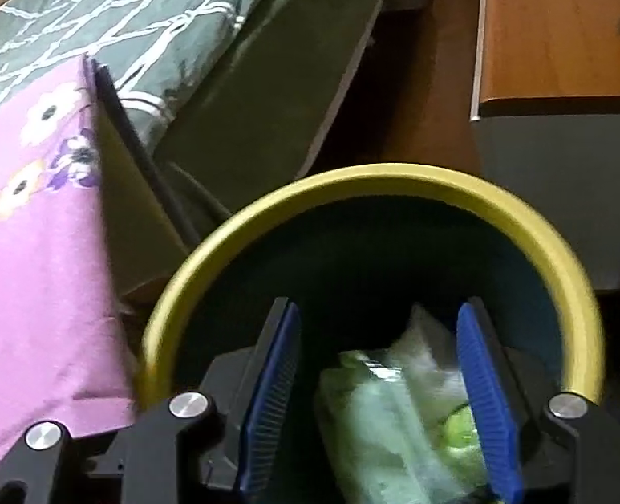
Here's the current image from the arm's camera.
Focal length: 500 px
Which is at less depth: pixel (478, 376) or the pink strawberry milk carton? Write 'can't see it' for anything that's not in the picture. can't see it
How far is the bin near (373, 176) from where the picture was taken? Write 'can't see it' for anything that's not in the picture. 0.290 m
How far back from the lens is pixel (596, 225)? 0.573 m
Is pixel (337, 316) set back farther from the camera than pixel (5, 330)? yes
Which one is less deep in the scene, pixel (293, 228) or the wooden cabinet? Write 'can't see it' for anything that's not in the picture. pixel (293, 228)
